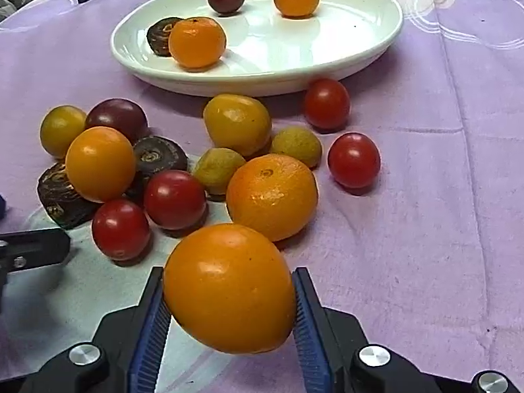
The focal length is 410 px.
1. If objects in the photo were listed from top to bottom, which of the small orange at (x=270, y=195) or the large orange at (x=227, y=279) would come later?
The large orange
2. If you swept your eyes down from the top edge of the picture, which of the large orange at (x=227, y=279) or the small orange at (x=270, y=195) would you come to first?
The small orange
